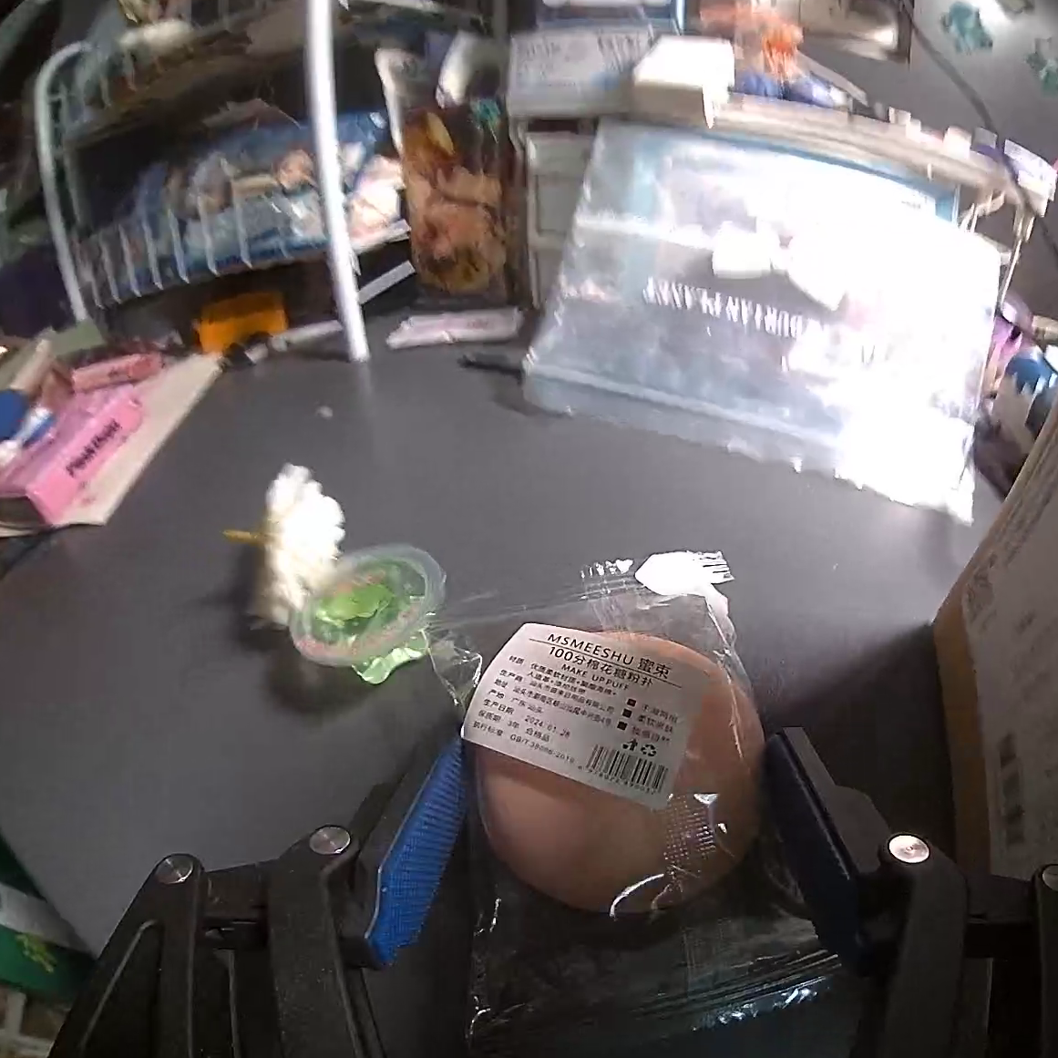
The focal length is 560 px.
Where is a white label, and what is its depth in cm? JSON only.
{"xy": [601, 712], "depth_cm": 11.3}
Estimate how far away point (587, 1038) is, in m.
0.094
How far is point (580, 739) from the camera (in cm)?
11.0
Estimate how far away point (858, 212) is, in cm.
22.1
